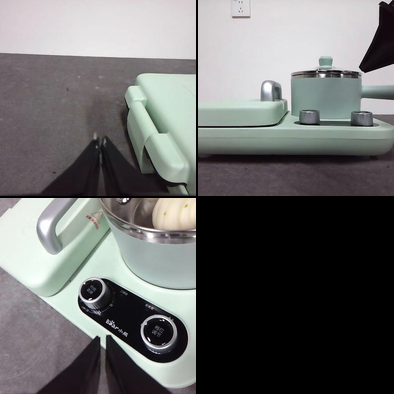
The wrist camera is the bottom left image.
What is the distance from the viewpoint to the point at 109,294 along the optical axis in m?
0.223

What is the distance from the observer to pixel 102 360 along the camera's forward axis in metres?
0.255

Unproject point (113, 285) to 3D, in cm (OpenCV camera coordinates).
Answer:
(1.9, -1.2, 23.4)

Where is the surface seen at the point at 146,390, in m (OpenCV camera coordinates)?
(0.017, 0.033, 0.067)

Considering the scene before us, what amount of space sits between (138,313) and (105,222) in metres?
0.131

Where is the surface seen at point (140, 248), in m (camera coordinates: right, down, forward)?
(0.037, -0.041, 0.168)

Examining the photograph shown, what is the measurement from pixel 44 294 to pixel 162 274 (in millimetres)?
148

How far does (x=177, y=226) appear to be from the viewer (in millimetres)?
179

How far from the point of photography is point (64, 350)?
0.920 ft

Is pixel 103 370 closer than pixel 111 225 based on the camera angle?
No

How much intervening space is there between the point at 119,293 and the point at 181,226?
9.5 centimetres

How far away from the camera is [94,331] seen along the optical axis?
218mm

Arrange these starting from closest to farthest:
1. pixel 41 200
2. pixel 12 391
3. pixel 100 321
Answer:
pixel 100 321
pixel 12 391
pixel 41 200

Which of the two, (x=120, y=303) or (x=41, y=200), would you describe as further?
(x=41, y=200)

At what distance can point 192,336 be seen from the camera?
18.4 cm

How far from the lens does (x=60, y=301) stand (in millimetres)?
250

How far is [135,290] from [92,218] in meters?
0.110

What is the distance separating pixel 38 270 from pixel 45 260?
0.051ft

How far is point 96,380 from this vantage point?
10.3 centimetres

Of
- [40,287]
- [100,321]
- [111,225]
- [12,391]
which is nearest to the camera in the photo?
[111,225]

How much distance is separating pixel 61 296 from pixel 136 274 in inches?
3.91

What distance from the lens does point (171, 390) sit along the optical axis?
0.219 meters

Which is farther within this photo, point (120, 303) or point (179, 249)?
point (120, 303)
